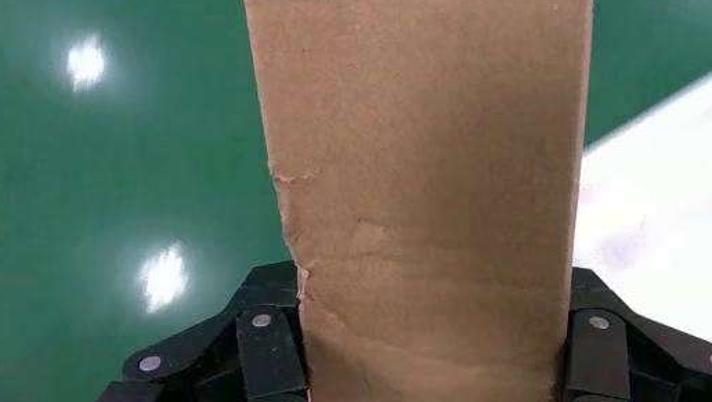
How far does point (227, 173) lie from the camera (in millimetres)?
583

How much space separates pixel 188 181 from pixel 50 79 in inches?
7.66

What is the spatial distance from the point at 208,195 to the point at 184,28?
0.17 m

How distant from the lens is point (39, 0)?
0.65 metres

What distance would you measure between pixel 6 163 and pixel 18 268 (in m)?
0.11

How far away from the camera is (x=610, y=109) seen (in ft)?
1.84

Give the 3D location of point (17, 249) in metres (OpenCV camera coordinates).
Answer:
(-0.357, 0.052, 0.638)

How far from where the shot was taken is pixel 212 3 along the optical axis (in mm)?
606

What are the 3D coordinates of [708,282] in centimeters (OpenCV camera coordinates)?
(31.9, 7.4, 53.0)

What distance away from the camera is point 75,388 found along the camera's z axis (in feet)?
2.02

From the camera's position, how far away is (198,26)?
0.61 m

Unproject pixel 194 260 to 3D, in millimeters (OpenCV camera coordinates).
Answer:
(-157, 59, 588)

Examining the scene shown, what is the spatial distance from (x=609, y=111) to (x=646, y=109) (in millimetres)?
33

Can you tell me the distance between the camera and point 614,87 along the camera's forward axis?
562 millimetres

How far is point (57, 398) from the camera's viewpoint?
61.9 centimetres

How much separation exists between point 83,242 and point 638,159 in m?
0.55

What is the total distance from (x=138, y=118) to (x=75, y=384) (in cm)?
28.3

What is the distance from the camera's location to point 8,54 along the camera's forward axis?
0.65 metres
